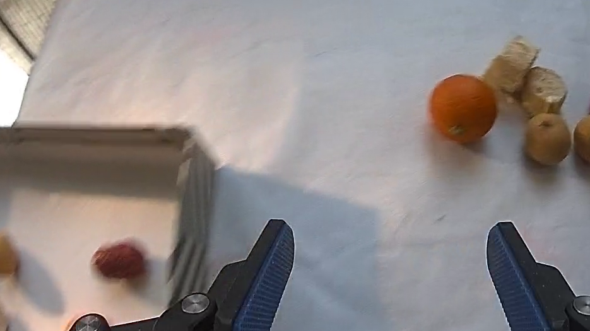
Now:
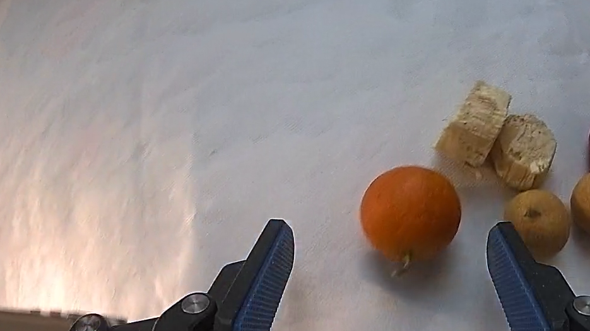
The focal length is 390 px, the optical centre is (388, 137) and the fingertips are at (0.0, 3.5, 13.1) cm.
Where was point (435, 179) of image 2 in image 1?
[482, 86]
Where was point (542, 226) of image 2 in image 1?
[551, 134]
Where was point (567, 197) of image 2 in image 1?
[571, 128]
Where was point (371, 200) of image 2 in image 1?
[440, 88]
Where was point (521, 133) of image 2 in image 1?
[543, 77]
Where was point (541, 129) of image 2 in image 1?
[557, 79]
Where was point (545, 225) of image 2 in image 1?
[553, 133]
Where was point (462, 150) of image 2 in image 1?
[501, 77]
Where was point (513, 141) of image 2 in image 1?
[537, 81]
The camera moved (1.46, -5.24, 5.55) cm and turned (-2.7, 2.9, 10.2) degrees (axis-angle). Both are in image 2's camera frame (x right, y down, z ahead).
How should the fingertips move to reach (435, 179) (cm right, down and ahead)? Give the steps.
Same point in image 1: (482, 86)
Lens distortion: small
Corrected for the turn = (482, 86) rotated by (2.7, -2.9, -10.2) degrees = (450, 54)
Parallax in y = 54 − 179 = -125 px
Pixels from centre = 54 − 137 = -83 px
Depth = (focal length × move down − pixels from centre × move ahead) / parallax = (390 × (-5.24) − (-83) × 5.55) / (-125) = (-2043.6 − (-460.65)) / (-125) = -1582.95 / (-125) = 12.7 cm
Right of the camera = (x − centre x) × depth / focal length = (435 − 388) × 12.7 / 390 = 1.5 cm
Down from the camera = (y − centre y) × depth / focal length = (179 − 137) × 12.7 / 390 = 1.4 cm
Offset = (right, down, depth) − fingertips = (1.5, 1.4, 12.7) − (0.0, 3.5, 13.1) = (1.5, -2.1, -0.4) cm
Between the fingers? no
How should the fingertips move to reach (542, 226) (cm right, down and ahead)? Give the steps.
Same point in image 1: (551, 134)
Lens distortion: large, but it has little effect on this depth
Corrected for the turn = (551, 134) rotated by (2.7, -2.9, -10.2) degrees = (524, 89)
Parallax in y = 89 − 226 = -137 px
Pixels from centre = 89 − 137 = -48 px
Depth = (focal length × move down − pixels from centre × move ahead) / parallax = (390 × (-5.24) − (-48) × 5.55) / (-137) = (-2043.6 − (-266.4)) / (-137) = -1777.2 / (-137) = 13.0 cm
Right of the camera ≈ 5.5 cm
Down from the camera ≈ 3.2 cm
Offset = (right, down, depth) − fingertips = (5.5, 3.2, 13.0) − (0.0, 3.5, 13.1) = (5.5, -0.3, -0.1) cm
Between the fingers? no
